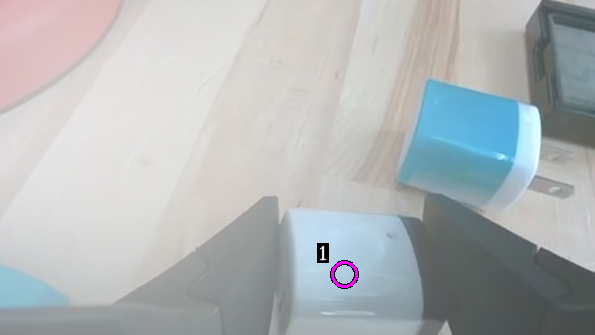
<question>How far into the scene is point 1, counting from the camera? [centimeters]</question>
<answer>8.8 cm</answer>
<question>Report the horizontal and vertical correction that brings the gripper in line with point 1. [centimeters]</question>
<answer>0.6 cm to the left, then 0.0 cm down</answer>
